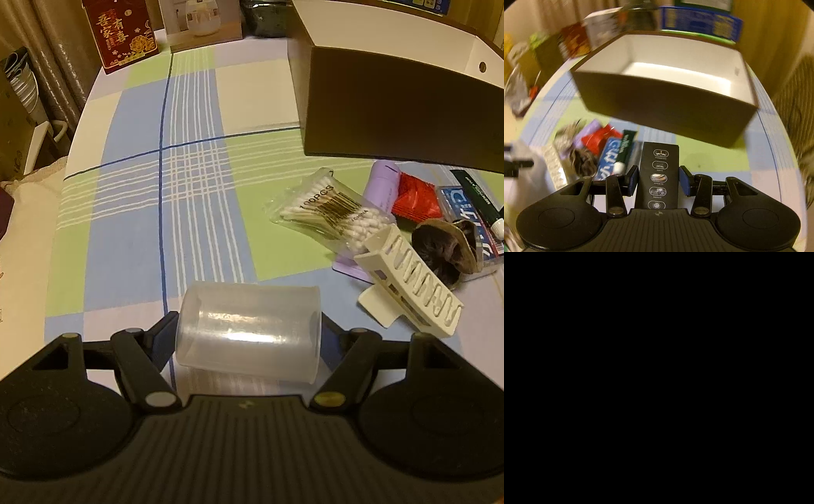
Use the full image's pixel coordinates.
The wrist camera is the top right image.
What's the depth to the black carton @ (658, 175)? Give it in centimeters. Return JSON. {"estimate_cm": 12}
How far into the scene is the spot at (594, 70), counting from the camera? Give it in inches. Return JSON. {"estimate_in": 12}
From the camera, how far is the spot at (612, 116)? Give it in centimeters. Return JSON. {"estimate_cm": 31}
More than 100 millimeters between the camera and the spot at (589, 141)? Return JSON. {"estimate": true}
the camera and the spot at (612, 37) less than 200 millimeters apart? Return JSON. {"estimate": false}
